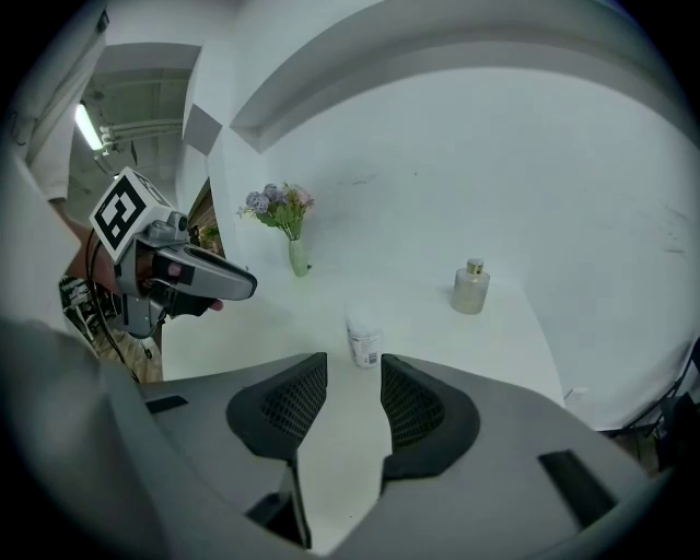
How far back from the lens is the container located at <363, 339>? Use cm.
19.1 centimeters, roughly.

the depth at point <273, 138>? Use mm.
Looks like 606 millimeters.

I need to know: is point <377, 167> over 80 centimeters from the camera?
No

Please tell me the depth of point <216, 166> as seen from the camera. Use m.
Its depth is about 0.677 meters.

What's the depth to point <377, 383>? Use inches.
It's 7.8 inches away.

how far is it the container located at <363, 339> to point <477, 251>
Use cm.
Straight line: 37.7 centimeters.

